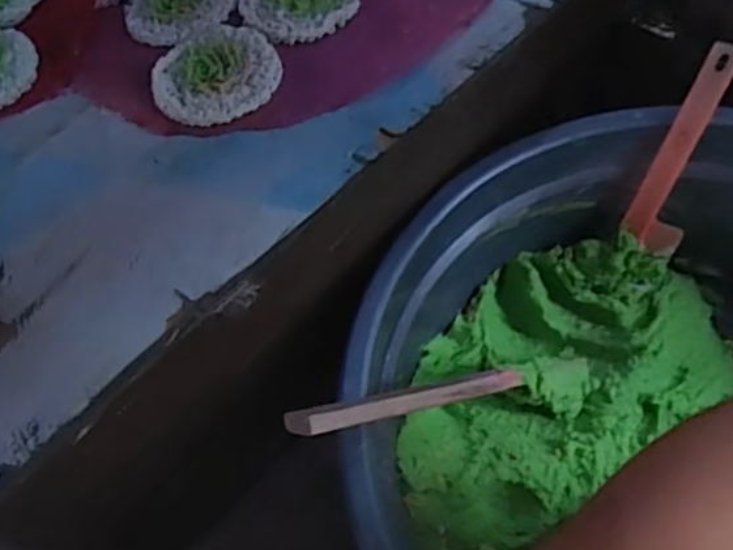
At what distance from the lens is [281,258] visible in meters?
0.40

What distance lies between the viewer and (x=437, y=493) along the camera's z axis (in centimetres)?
47.2

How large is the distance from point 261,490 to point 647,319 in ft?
0.98

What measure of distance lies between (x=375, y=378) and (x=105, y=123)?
22.9 centimetres

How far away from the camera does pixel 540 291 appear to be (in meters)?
0.56

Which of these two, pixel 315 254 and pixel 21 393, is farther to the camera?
pixel 315 254

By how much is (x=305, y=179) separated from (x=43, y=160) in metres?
0.17

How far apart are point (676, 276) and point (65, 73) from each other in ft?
1.51

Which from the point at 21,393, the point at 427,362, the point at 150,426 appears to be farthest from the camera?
the point at 427,362

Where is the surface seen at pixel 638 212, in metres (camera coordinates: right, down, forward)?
(0.190, -0.045, 0.535)

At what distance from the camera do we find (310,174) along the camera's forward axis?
412mm

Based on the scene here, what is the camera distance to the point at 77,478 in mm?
375

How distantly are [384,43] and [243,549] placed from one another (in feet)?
1.15

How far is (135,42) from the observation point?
1.564ft

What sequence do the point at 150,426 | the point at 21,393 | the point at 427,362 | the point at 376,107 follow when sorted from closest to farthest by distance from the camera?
1. the point at 21,393
2. the point at 150,426
3. the point at 376,107
4. the point at 427,362

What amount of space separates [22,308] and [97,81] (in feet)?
0.55

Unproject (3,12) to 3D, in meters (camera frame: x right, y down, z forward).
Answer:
(-0.250, -0.181, 0.484)

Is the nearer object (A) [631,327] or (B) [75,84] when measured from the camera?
(B) [75,84]

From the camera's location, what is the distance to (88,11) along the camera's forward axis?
0.49m

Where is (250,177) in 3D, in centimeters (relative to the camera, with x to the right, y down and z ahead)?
(-6.6, -5.6, 41.3)

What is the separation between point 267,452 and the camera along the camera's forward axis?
0.51 m

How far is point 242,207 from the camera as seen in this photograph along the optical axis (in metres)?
0.40

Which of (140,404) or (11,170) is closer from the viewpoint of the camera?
(140,404)
